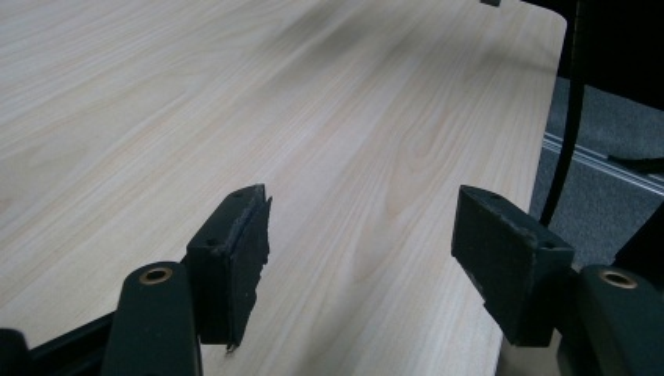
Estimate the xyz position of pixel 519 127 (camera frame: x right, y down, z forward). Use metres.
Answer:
(0.135, -0.044, 0.244)

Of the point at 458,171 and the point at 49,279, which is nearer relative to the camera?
the point at 49,279

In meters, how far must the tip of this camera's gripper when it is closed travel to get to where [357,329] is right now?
0.063

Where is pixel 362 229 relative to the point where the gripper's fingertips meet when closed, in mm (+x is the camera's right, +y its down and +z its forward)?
(6, 14, 65)

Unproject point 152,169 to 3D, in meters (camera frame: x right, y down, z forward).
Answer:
(-0.100, -0.010, 0.189)

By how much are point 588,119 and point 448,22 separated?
1.299m

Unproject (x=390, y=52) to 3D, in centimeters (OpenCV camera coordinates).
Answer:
(5.0, -11.6, 28.9)

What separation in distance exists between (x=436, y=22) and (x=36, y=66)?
330 mm

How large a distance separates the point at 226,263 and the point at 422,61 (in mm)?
266

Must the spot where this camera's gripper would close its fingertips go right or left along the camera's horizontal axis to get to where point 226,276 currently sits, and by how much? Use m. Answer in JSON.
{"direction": "left", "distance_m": 0.031}

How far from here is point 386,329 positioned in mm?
148

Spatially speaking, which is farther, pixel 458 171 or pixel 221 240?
pixel 458 171

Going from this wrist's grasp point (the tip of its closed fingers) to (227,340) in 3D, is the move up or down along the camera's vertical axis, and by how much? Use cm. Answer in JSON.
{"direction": "down", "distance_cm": 2.5}

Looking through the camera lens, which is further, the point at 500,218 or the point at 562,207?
the point at 562,207

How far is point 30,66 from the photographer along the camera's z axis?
232mm

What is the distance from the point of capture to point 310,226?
0.581 ft

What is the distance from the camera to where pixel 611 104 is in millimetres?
1378

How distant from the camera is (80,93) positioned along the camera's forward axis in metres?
0.221

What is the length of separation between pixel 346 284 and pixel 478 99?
18.4 cm

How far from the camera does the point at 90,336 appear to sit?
0.060m

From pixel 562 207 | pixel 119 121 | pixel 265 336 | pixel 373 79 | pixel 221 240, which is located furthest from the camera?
pixel 562 207

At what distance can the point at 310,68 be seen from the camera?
0.263 meters

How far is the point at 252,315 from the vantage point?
0.481ft

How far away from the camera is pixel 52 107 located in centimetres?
21.1

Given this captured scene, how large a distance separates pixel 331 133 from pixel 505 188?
0.369 feet

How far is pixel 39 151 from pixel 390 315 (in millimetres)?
209

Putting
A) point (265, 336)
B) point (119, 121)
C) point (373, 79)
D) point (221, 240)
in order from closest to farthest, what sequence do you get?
point (221, 240) → point (265, 336) → point (119, 121) → point (373, 79)
